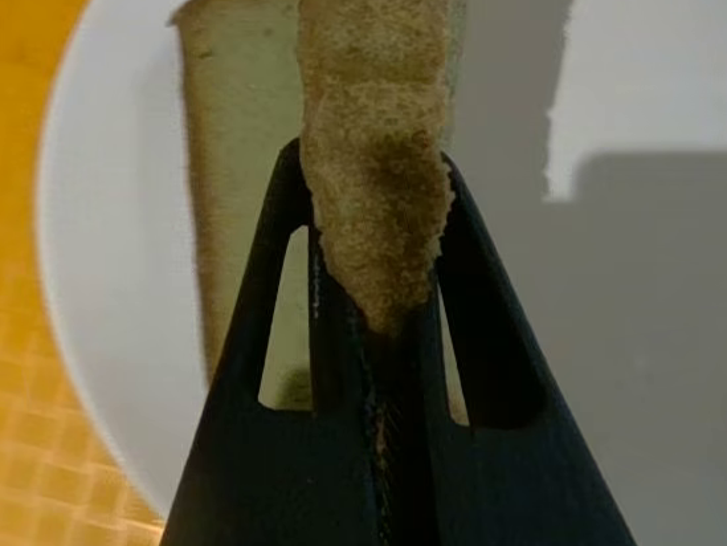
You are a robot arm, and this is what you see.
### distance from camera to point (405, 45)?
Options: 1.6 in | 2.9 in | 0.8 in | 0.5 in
2.9 in

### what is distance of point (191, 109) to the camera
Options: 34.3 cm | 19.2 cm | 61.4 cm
19.2 cm

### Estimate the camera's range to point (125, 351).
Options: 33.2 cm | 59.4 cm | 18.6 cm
18.6 cm

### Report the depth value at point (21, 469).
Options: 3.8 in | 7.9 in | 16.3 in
7.9 in

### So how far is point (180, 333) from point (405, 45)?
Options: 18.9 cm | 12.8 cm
12.8 cm

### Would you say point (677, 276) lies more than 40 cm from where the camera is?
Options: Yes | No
No

